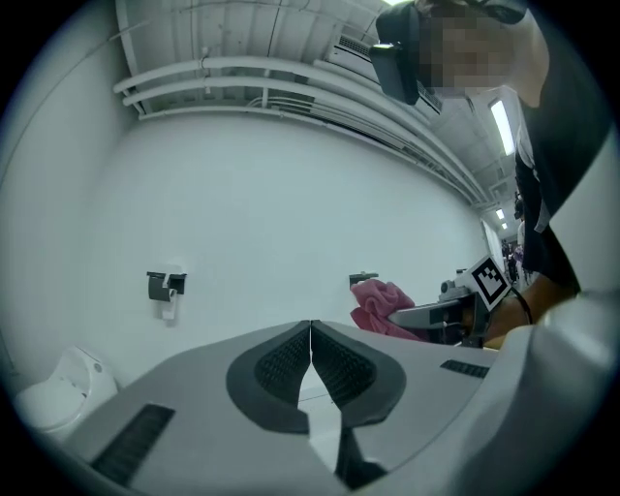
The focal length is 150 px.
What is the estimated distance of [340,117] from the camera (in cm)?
114.3

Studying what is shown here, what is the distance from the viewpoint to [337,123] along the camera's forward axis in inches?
47.52

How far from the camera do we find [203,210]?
0.73m

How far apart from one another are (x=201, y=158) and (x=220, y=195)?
1.262ft

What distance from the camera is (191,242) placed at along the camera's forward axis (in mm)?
670

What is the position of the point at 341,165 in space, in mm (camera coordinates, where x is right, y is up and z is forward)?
(280, 719, 1140)

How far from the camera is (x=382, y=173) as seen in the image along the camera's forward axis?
1286mm

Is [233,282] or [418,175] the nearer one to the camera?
[233,282]

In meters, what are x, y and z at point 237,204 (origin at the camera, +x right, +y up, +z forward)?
(-0.419, 0.263, 0.803)

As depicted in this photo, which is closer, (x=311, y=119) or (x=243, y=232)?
(x=243, y=232)

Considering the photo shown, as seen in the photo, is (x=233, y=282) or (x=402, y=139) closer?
(x=233, y=282)

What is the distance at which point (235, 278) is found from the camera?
704 mm

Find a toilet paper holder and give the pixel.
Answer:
(166, 288)

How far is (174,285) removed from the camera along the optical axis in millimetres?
578

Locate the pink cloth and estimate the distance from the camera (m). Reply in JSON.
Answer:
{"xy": [380, 308], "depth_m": 0.174}

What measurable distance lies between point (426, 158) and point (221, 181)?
2.38 metres

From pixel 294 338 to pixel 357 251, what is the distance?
0.94m

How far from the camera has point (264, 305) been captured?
2.344 ft
